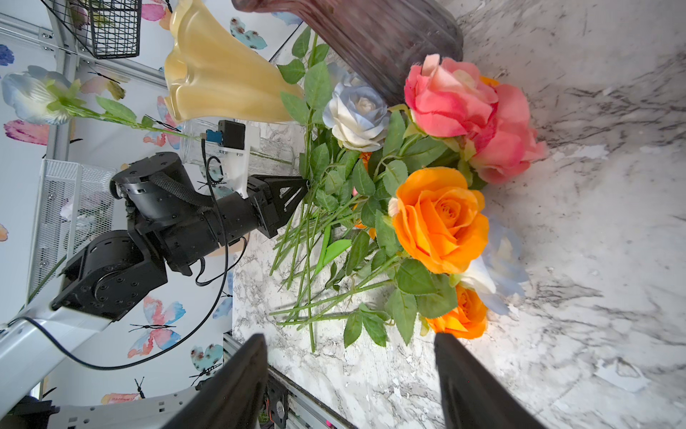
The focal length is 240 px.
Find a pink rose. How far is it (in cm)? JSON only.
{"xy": [448, 99], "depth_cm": 18.2}
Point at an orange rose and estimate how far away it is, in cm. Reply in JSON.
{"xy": [439, 222], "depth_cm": 17.1}
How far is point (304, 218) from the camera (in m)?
0.42
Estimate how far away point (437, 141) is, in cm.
21.8
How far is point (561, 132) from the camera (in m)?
0.20
